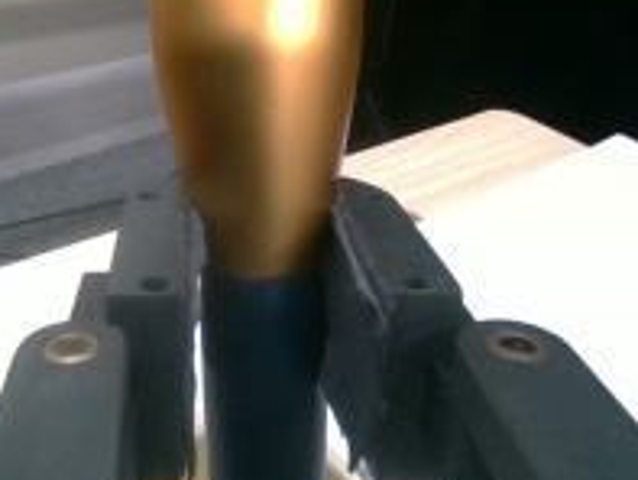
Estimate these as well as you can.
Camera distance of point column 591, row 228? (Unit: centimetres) Looks like 49.0 centimetres.
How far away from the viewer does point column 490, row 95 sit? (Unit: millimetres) That's 1356 millimetres.
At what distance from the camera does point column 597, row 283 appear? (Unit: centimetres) Point column 597, row 283 sits about 44.1 centimetres away.
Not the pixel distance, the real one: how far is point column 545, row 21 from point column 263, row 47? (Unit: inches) I get 49.6 inches.
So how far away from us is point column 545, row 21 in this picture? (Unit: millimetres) The depth is 1226 millimetres.
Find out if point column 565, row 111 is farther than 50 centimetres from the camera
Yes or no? yes
